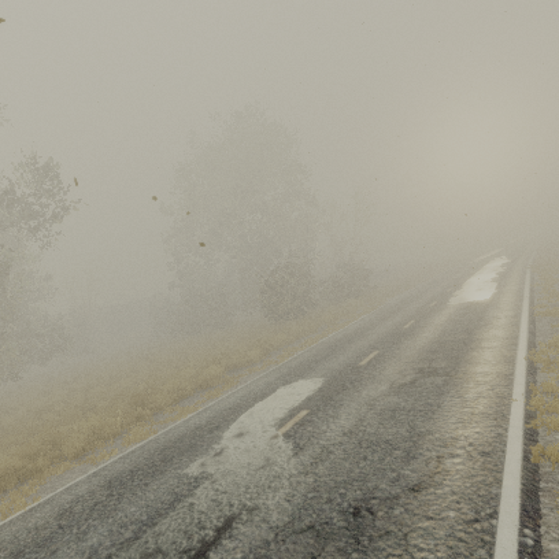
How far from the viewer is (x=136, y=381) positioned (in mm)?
18685

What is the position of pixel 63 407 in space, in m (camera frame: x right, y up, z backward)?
(-8.28, -4.92, -15.55)

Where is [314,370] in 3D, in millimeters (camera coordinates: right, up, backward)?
(947, -2661, -12542)

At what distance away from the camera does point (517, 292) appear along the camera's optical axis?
1958 cm

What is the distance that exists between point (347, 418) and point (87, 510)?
4629 mm

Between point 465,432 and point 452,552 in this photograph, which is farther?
point 465,432

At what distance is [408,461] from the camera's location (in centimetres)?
586

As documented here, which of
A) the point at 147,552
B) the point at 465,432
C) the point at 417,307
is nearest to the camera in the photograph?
the point at 147,552

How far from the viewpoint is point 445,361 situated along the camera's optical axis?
34.8 feet

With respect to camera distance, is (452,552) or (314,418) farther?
(314,418)

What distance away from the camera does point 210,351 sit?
2253cm

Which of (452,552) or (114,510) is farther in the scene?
(114,510)

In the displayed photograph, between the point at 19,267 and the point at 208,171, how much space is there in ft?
54.8

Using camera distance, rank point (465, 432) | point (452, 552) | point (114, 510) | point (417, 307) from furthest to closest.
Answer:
point (417, 307)
point (465, 432)
point (114, 510)
point (452, 552)

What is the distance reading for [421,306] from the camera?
21.5m

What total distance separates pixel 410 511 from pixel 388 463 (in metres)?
1.19

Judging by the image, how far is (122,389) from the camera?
54.0 feet

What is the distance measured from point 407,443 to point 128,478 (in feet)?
15.4

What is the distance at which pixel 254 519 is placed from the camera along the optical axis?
496 centimetres
